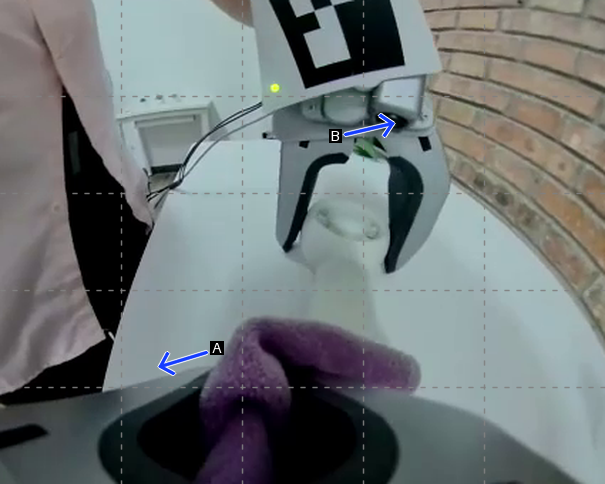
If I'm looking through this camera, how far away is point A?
around 93mm
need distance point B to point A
around 188mm
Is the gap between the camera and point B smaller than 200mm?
yep
